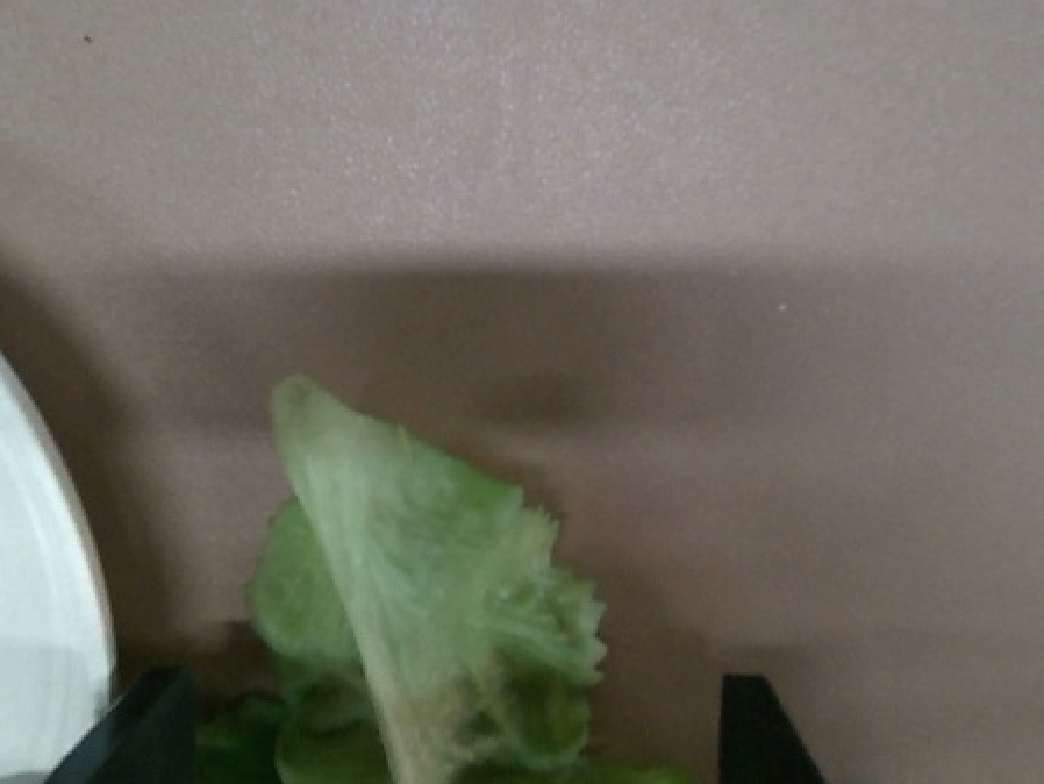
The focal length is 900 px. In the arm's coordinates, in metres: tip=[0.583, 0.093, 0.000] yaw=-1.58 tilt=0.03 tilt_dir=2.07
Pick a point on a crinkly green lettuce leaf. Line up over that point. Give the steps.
Crinkly green lettuce leaf: pixel (426, 596)
Spot straight below the gripper: (464, 696)
Gap right in the image ≈ -0.005 m
Gap up in the image ≈ 0.025 m
Image right, in the arm's axes = (cos(yaw), sin(yaw)) = (cos(-1.58), sin(-1.58)) = (-0.009, -1.000)
Image up, in the arm's axes = (-sin(yaw), cos(yaw)) = (1.000, -0.009)
Move = gap right × image right + gap up × image up = -0.005 × (-0.009, -1.000) + 0.025 × (1.000, -0.009) = (0.025, 0.005) m
New position = tip + move = (0.583, 0.093) + (0.025, 0.005) = (0.608, 0.098) m
Length of the move = √(0.025² + 0.005²) = 0.025 m
Lined up to begin with (within 0.02 m)? 0.025 ≥ 0.02, so no
